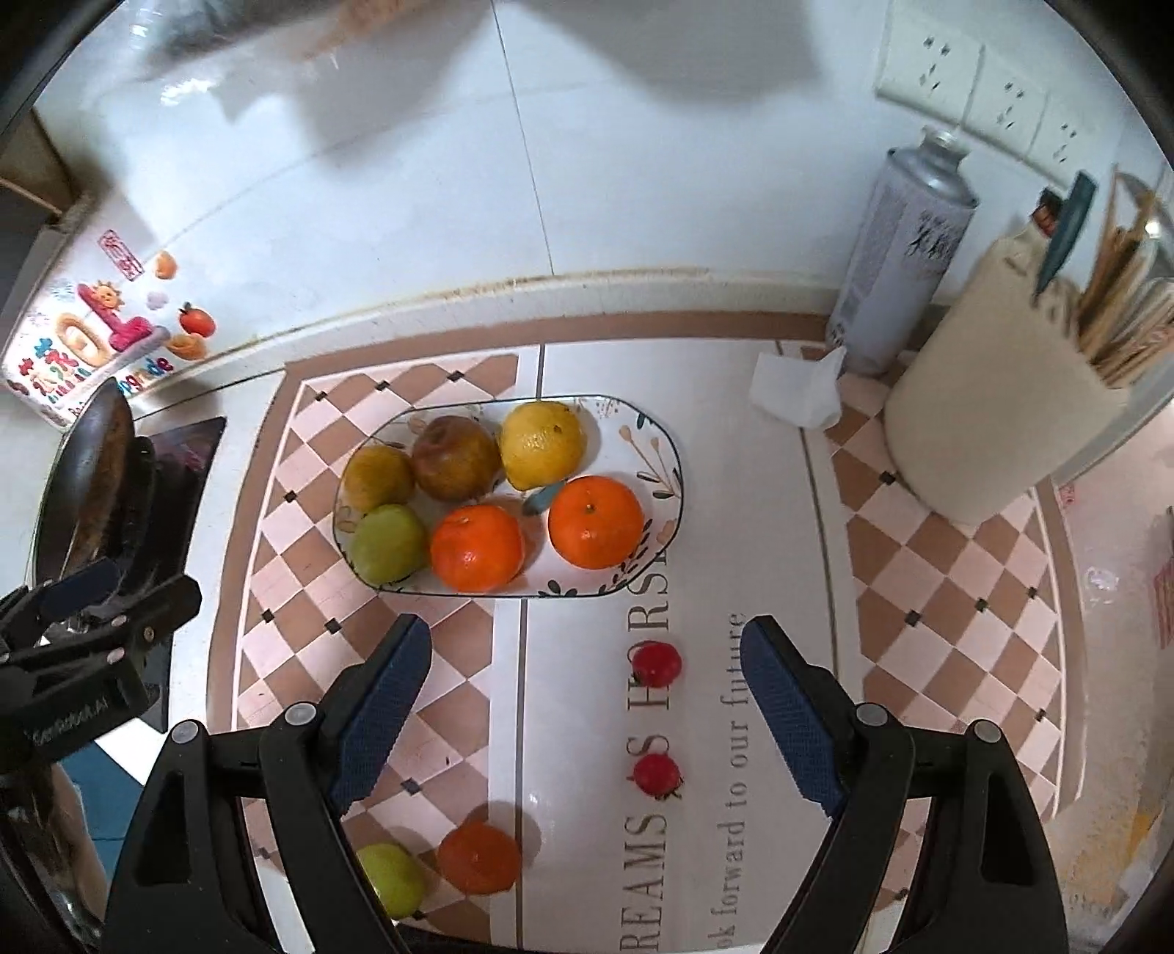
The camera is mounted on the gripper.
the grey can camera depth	31.9 cm
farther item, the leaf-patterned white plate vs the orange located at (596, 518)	The leaf-patterned white plate
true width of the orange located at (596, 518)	6.0 cm
